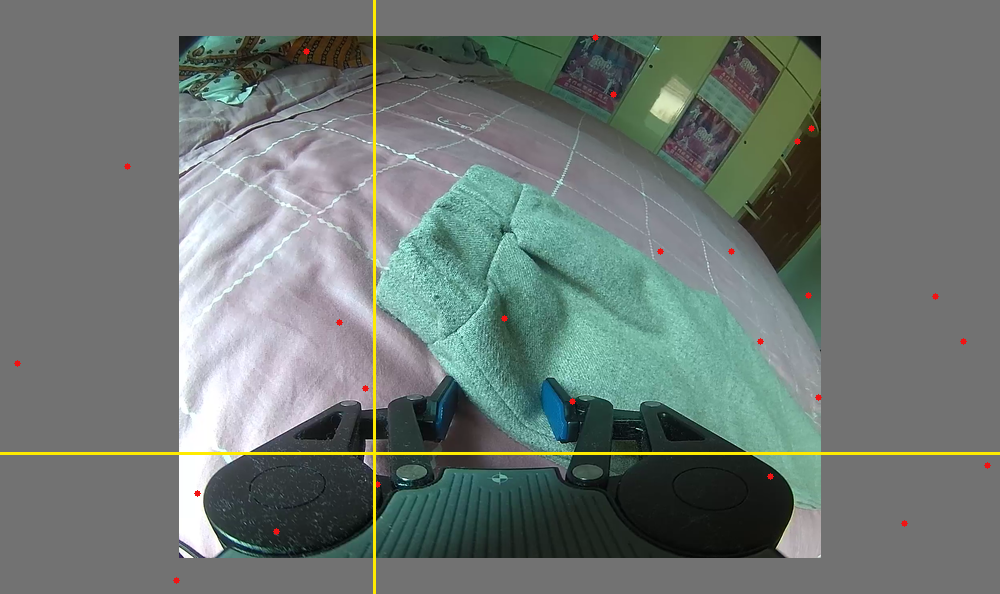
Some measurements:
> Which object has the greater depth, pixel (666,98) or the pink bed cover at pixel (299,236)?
pixel (666,98)
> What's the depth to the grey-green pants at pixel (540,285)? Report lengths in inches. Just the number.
6.5
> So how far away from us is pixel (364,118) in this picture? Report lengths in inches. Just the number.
12.5
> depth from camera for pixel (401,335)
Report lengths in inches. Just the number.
5.9
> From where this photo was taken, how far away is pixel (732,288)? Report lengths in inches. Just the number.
16.9
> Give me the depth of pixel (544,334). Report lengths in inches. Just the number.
6.1
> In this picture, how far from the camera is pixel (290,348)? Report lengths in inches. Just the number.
4.6
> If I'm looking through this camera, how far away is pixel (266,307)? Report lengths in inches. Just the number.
4.8
